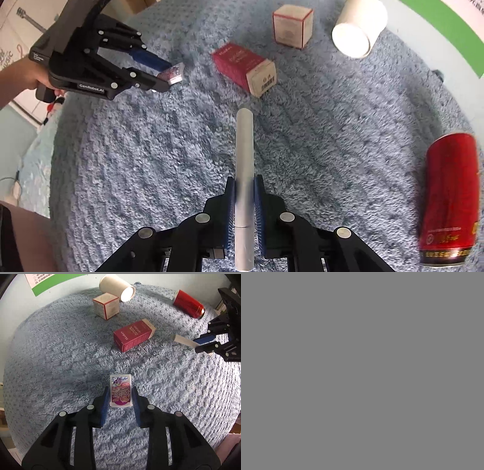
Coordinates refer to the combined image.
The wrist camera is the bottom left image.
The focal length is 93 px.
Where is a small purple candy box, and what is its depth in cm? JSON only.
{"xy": [120, 386], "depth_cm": 11.6}
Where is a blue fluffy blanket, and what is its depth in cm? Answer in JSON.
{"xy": [60, 364], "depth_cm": 14.3}
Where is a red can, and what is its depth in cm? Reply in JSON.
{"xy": [188, 304], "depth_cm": 17.1}
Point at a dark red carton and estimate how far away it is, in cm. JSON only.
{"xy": [133, 336], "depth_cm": 13.6}
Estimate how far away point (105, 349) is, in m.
0.154
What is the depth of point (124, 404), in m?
0.112
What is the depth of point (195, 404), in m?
0.128
